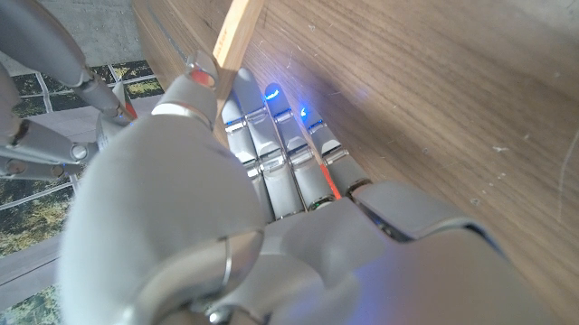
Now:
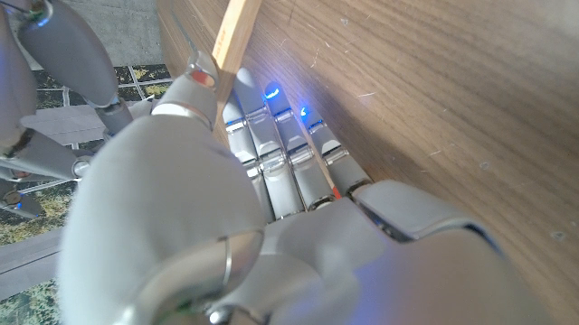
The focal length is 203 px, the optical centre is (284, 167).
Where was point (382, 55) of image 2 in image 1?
[344, 59]
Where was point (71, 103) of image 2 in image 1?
[54, 108]
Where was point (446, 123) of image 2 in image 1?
[396, 117]
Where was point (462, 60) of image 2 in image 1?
[404, 65]
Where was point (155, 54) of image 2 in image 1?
[134, 50]
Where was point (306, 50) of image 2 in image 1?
[281, 51]
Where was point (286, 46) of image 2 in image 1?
[263, 47]
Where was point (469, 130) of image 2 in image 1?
[413, 123]
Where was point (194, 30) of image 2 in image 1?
[173, 27]
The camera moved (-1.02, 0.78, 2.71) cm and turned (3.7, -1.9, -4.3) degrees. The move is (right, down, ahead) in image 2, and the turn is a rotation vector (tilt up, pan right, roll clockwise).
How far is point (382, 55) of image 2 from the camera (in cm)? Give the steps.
Same point in image 1: (344, 59)
Lens distortion: small, but non-square pixels can throw off triangulation
Estimated depth: about 16.0 cm
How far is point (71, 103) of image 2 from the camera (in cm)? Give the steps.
Same point in image 1: (54, 108)
Lens distortion: small
With the camera's turn undone = (54, 108) rotated by (-3.7, 1.9, 4.3) degrees = (77, 108)
Parallax in x = 77 - 71 = 6 px, too small to triangulate
Estimated depth: about 62.5 cm
